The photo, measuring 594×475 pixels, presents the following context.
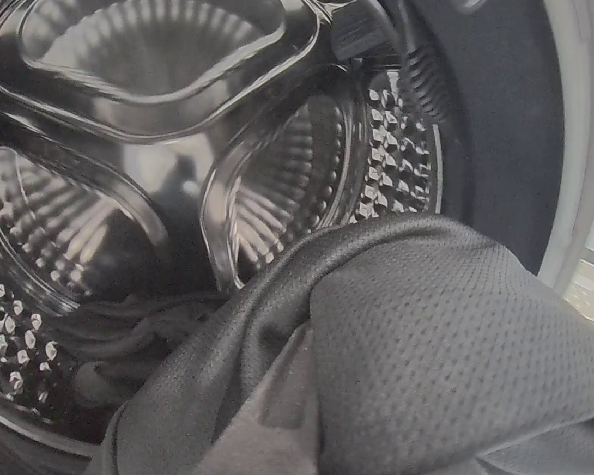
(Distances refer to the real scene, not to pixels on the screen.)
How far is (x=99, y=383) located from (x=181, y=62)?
294mm

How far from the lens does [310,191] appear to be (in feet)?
1.30

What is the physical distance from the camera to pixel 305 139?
359mm

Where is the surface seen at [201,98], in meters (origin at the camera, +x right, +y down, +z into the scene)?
(-0.100, -0.136, 0.259)

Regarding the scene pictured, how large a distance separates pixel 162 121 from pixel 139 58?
0.223 feet

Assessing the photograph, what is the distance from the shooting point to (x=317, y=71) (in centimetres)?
31.3

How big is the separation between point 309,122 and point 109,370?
340 mm

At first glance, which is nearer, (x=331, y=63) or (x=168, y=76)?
(x=168, y=76)

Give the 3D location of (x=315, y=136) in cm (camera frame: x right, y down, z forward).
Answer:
(2.4, -13.5, 36.3)

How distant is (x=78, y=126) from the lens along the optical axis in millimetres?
230

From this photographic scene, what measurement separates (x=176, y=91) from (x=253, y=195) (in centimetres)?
15.4

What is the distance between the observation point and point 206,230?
0.32 m

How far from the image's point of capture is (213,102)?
266 mm

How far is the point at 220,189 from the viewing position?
0.31 meters

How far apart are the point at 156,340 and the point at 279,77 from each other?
0.974 ft

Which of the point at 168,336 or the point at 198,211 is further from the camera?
the point at 198,211

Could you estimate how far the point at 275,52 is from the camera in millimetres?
277

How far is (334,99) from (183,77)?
198mm

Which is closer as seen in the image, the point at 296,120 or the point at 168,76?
the point at 168,76

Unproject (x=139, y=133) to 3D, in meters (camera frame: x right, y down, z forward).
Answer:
(-0.159, -0.096, 0.252)

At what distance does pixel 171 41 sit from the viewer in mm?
228
